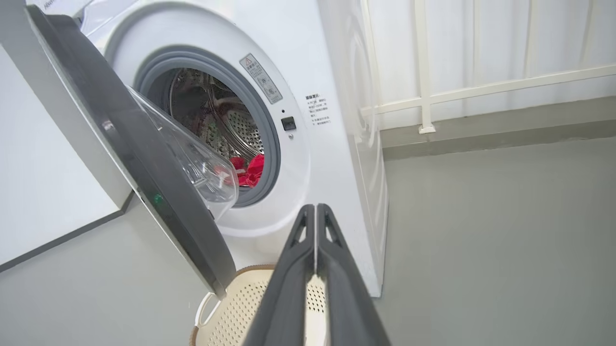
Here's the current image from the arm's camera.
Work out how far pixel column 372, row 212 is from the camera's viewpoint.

20.2 in.

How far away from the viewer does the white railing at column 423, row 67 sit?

40.9 in.

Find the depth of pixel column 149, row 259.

41.5 in.

